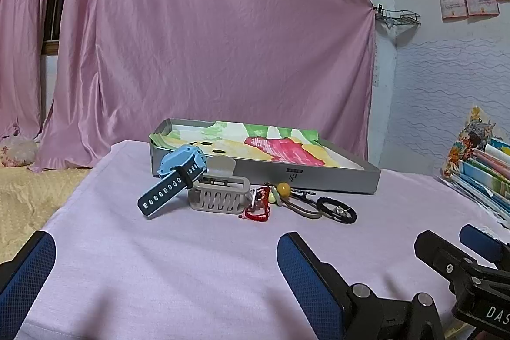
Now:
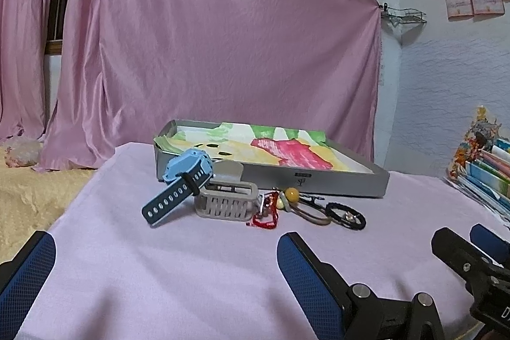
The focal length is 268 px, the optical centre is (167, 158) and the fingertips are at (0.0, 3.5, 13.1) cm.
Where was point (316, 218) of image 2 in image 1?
[307, 211]
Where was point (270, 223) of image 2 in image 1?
[262, 216]
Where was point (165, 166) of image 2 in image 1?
[160, 161]
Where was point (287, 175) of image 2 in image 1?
[279, 171]
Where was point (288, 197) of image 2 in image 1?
[279, 191]
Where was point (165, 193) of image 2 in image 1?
[160, 186]
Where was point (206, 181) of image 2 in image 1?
[199, 175]
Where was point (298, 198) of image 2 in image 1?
[289, 193]
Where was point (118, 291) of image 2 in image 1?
[116, 280]
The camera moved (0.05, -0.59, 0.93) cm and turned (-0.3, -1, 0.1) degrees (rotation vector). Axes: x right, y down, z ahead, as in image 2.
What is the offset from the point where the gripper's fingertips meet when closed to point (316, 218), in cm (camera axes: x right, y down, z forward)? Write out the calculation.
Same point in image 1: (307, 211)
Lens distortion: too large to triangulate
Estimated depth ≈ 24.6 cm
Right of the camera ≈ 15.7 cm
Down from the camera ≈ 6.3 cm
Offset = (right, down, depth) − fingertips = (15.7, 6.3, 24.6) − (0.0, 3.5, 13.1) = (15.7, 2.8, 11.5) cm
Would closing now pinch that exact spot? no
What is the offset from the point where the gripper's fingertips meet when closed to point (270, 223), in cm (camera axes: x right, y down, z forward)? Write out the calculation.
Same point in image 1: (262, 216)
Lens distortion: small
With the camera's turn undone = (262, 216) rotated by (0.3, 1, -0.1) degrees = (267, 215)
Parallax in y = 215 − 223 = -8 px, too small to triangulate
Estimated depth ≈ 24.4 cm
Right of the camera ≈ 10.1 cm
Down from the camera ≈ 6.4 cm
Offset = (right, down, depth) − fingertips = (10.1, 6.4, 24.4) − (0.0, 3.5, 13.1) = (10.1, 2.9, 11.3) cm
Would closing now pinch that exact spot? no
